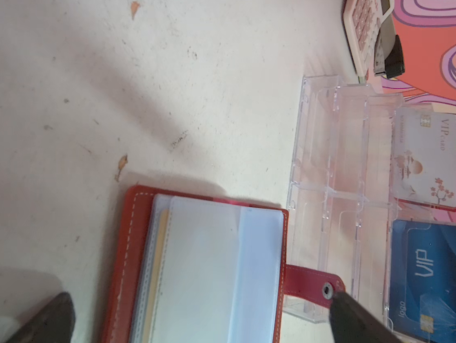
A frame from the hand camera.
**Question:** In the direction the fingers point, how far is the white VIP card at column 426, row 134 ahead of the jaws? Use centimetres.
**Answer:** 18.7 centimetres.

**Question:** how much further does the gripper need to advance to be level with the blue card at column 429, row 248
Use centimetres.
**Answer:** 12.8 centimetres or so.

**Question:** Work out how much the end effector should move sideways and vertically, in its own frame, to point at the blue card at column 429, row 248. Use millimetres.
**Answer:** Move the gripper 216 millimetres to the right and 102 millimetres down.

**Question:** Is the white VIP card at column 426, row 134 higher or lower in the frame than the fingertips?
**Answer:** The white VIP card at column 426, row 134 is higher in the frame.

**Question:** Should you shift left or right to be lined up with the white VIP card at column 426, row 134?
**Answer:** Right for the white VIP card at column 426, row 134.

